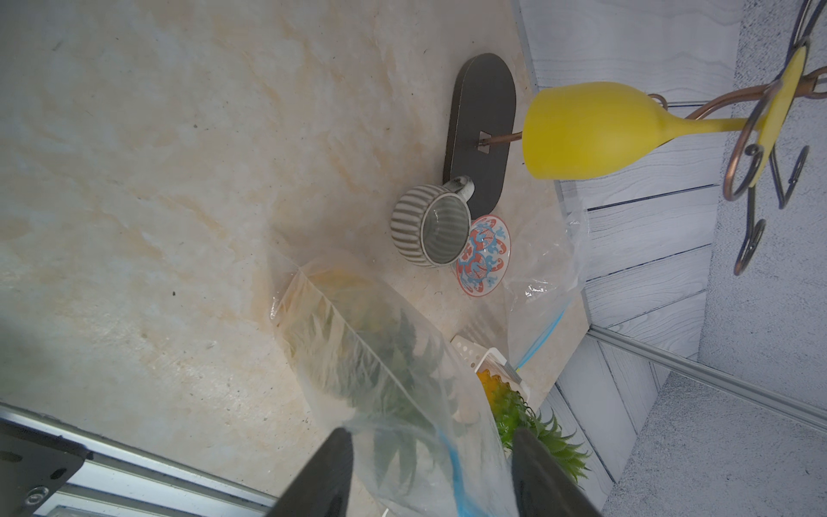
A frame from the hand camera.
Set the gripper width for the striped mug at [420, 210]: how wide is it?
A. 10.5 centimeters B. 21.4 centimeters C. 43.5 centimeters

A.

